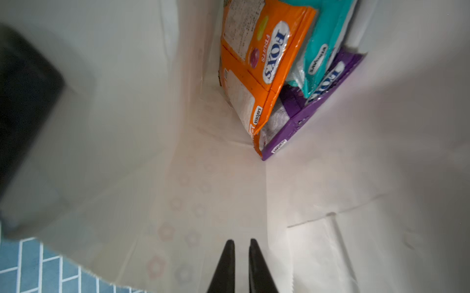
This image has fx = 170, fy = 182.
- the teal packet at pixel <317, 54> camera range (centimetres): 14
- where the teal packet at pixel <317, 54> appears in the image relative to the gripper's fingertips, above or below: above
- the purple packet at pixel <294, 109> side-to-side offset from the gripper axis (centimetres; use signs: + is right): +6
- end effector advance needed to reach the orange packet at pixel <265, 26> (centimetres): 11
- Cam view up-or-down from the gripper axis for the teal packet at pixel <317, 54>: up
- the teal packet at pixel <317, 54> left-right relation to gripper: right
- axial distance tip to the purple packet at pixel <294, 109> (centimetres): 11
